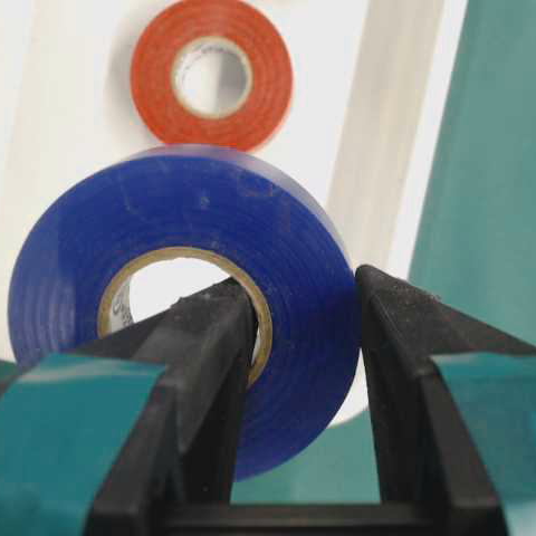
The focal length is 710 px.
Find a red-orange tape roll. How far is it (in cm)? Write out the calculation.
Position in the image: (192, 28)
Edge pixels: (132, 75), (292, 75)
Size in pixels = 292 − 132 = 160 px
True size ≈ 7.4 cm
Depth = focal length × true size ÷ size in pixels = 710 × 7.4 ÷ 160 = 32.8 cm
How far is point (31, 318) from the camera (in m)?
0.138
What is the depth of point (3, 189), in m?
0.354
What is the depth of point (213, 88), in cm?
34.4
